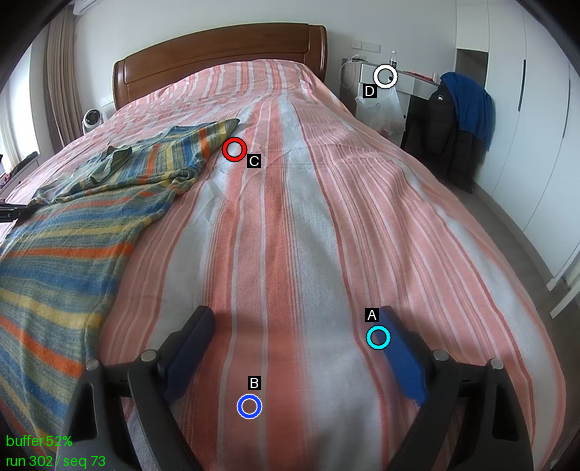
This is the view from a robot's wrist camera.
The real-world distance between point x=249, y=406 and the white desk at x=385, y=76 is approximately 65.6 inches.
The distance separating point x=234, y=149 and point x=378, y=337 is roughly 9.5 inches.
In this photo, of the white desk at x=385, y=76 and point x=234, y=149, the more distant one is the white desk at x=385, y=76.
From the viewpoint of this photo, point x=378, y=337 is 3.4 inches away.
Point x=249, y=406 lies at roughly 2.7 inches from the camera.
